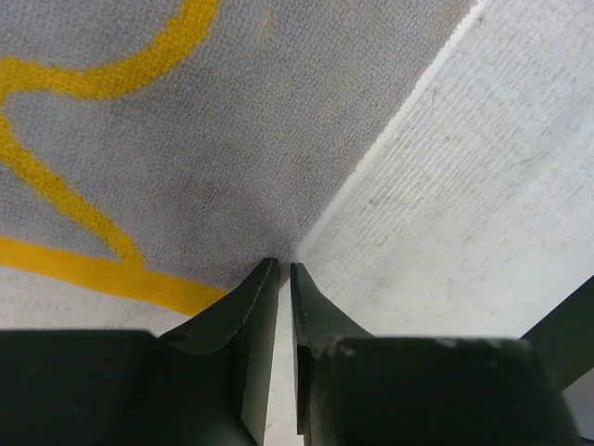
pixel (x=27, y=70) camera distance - 9 cm.
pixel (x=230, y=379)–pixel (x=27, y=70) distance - 9 cm.
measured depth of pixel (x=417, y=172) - 14 cm.
